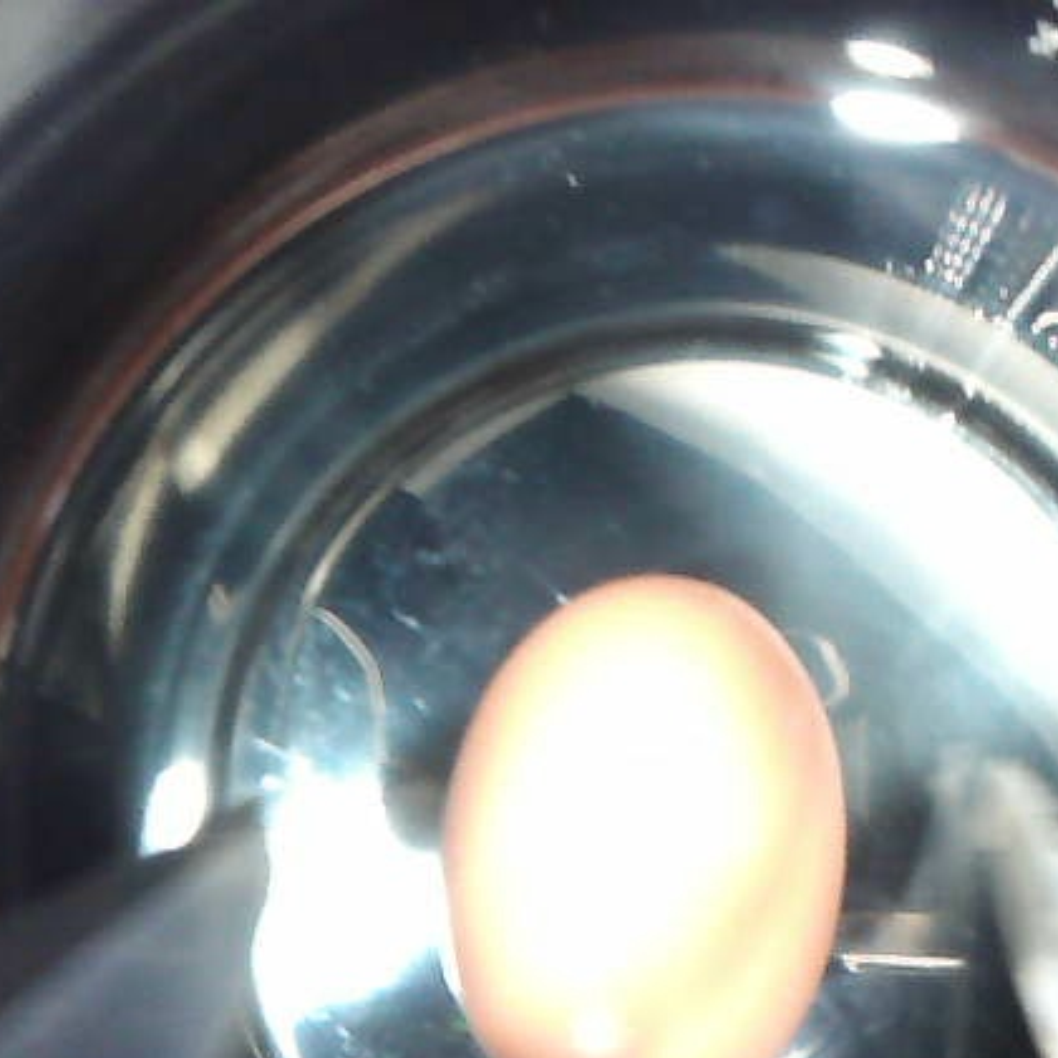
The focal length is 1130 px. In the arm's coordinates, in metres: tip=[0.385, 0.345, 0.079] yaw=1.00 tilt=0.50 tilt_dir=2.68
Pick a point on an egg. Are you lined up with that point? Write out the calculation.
Egg: at (646, 845)
Spot straight below the gripper: (646, 820)
Offset right in the image ~ 0.002 m
Offset up in the image ~ 0.001 m
Image right, in the arm's axes = (cos(yaw), sin(yaw)) = (cos(1.00), sin(1.00)) = (0.540, 0.841)
Image up, in the arm's axes = (-sin(yaw), cos(yaw)) = (-0.841, 0.540)
Move = offset right * image right + offset up * image up = 0.002 * (0.540, 0.841) + 0.001 * (-0.841, 0.540) = (0.000, 0.002) m
New position = tip + move = (0.385, 0.345) + (0.000, 0.002) = (0.385, 0.347) m
Distance to move = sqrt(0.000**2 + 0.002**2) = 0.002 m
Lined up (within 0.02 m)? 0.002 < 0.02, so yes
